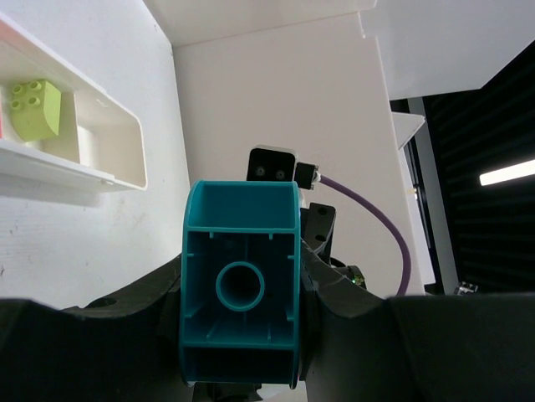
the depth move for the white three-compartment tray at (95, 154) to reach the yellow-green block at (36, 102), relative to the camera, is closer
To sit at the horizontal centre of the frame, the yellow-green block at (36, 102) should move right.
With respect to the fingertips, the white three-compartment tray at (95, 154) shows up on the left side of the frame.
